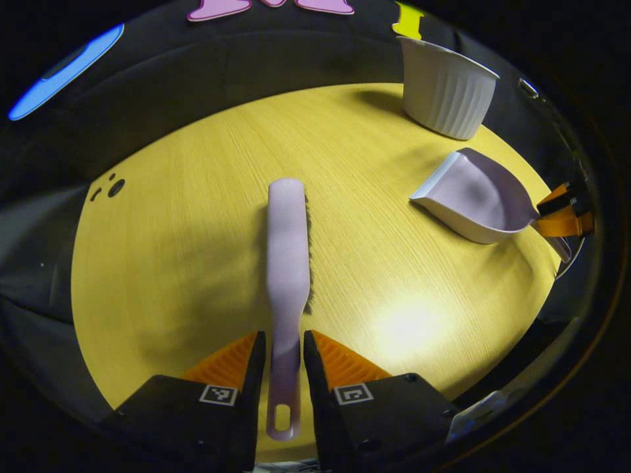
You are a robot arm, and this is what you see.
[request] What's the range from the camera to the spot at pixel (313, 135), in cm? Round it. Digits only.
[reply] 31
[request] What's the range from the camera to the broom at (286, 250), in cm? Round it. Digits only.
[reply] 15
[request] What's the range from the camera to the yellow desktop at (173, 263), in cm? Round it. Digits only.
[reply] 20
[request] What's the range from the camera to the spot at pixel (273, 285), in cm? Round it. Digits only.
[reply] 14
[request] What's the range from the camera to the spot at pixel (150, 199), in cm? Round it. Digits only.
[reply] 25
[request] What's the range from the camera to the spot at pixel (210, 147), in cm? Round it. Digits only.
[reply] 30
